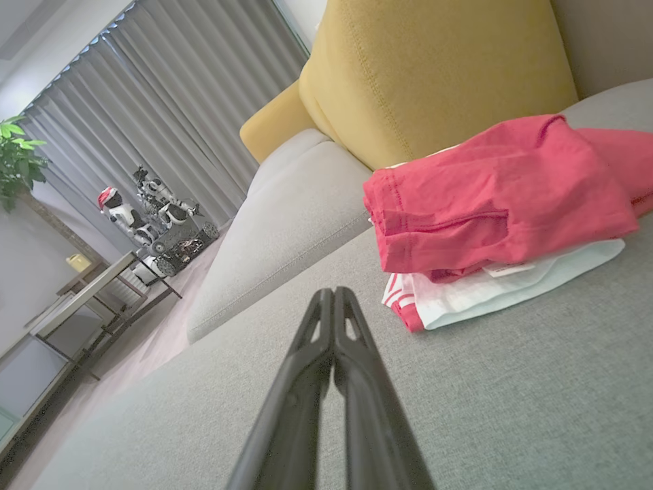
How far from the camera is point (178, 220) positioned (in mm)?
3457

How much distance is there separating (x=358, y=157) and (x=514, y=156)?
2.814 feet

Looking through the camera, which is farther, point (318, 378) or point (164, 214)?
point (164, 214)

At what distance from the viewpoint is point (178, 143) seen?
368.2 cm

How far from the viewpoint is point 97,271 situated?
10.008 ft

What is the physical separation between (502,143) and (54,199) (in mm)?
4390

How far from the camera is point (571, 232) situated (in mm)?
192

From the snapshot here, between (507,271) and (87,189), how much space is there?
177.63 inches

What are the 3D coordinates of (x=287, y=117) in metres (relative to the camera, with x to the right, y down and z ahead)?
(-0.314, -1.023, 2.793)

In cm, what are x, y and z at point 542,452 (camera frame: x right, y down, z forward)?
(10.1, 9.7, 14.5)

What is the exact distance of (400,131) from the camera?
55.6 cm

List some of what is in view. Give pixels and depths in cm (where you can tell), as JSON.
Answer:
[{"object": "garment", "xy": [506, 197], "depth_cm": 20.7}, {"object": "low table", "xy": [98, 293]}]

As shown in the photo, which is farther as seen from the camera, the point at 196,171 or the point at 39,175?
the point at 196,171

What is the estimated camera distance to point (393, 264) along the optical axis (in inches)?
9.39

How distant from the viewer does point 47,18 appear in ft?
10.076

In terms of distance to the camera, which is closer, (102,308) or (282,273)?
(282,273)

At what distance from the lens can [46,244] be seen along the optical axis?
10.064 feet

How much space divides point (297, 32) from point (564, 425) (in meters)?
3.601
